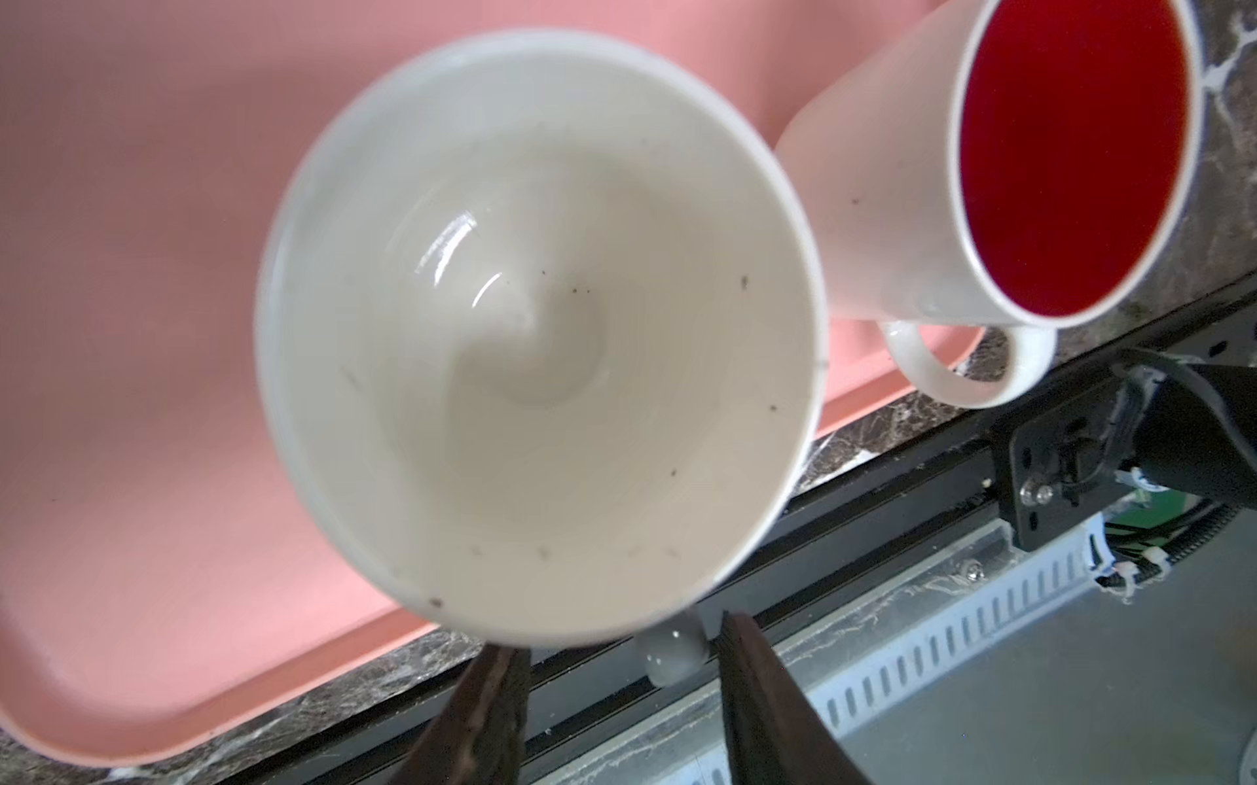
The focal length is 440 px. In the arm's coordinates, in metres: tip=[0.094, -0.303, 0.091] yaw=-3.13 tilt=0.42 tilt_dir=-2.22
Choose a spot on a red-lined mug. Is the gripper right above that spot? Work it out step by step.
Red-lined mug: pixel (1058, 80)
Spot straight below the gripper: (563, 504)
Offset right in the image ≈ 0.143 m
Offset up in the image ≈ 0.131 m
Image right, in the arm's axes = (cos(yaw), sin(yaw)) = (cos(-3.13), sin(-3.13)) = (-1.000, -0.012)
Image up, in the arm's axes = (-sin(yaw), cos(yaw)) = (0.012, -1.000)
Move = offset right × image right + offset up × image up = 0.143 × (-1.000, -0.012) + 0.131 × (0.012, -1.000) = (-0.141, -0.133) m
Target = tip + move = (0.094, -0.303) + (-0.141, -0.133) = (-0.047, -0.436) m
Length of the move = √((-0.141)² + (-0.133)²) = 0.194 m
Lined up (within 0.02 m)? 0.194 ≥ 0.02, so no
